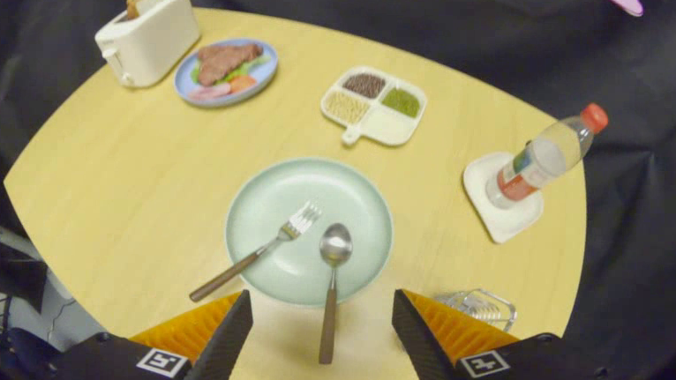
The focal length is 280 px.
> Distance of the surface at 472,357 from the lens? Answer in centimetres.
about 7.2 cm
> Distance of the surface at 451,120 from the lens? Answer in centimetres.
about 46.8 cm
> Distance of the surface at 207,175 from the lens? Answer in centimetres.
about 37.0 cm
> Distance of the surface at 537,103 from the lens? Answer in centimetres.
about 60.4 cm
